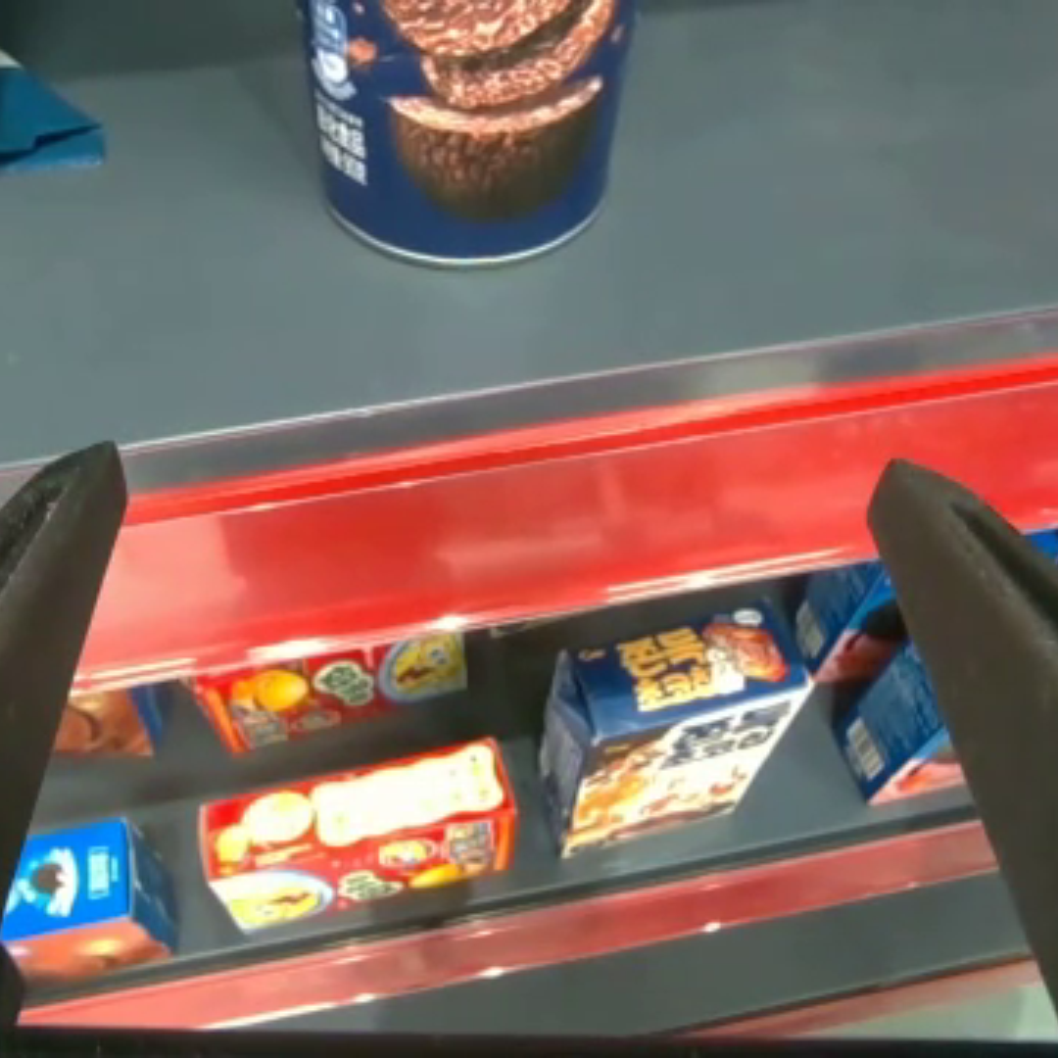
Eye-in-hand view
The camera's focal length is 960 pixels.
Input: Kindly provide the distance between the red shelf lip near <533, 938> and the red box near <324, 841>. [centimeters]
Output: approx. 14.6 cm
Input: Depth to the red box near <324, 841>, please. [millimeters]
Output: approx. 454 mm
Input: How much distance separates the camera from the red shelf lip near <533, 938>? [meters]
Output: approx. 0.520 m
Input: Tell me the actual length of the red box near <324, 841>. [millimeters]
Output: approx. 149 mm
